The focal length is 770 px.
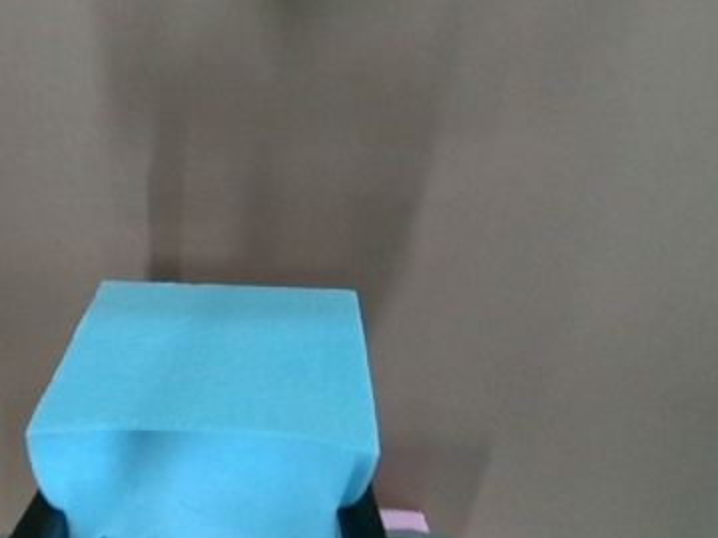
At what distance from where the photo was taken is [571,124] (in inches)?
8.12

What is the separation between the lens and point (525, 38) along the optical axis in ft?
0.638

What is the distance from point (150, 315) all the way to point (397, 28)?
92mm

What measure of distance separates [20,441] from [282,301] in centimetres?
11.0

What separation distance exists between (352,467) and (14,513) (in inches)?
6.16

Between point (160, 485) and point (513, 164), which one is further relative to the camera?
point (513, 164)

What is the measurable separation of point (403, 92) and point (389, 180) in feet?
0.077

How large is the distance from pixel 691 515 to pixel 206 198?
0.631 ft

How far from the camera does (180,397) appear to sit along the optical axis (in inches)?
5.19

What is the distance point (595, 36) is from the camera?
19.7 cm

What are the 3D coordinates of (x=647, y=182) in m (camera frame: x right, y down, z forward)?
(0.077, -0.024, 0.217)

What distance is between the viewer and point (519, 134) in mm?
205

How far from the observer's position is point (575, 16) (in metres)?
0.194

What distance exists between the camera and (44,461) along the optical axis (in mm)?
123

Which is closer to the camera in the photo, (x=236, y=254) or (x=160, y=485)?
(x=160, y=485)

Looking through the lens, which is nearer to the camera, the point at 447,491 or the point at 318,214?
the point at 318,214

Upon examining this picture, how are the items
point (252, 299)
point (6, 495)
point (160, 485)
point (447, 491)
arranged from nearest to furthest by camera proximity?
point (160, 485) → point (252, 299) → point (6, 495) → point (447, 491)

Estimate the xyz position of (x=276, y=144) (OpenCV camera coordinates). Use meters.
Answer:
(-0.021, -0.032, 0.196)

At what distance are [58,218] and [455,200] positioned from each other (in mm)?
106

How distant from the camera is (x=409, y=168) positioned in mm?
204

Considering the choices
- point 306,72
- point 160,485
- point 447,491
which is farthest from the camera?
point 447,491

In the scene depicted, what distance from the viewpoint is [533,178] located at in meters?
0.212

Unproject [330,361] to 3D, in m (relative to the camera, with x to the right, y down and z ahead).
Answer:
(-0.006, 0.017, 0.147)
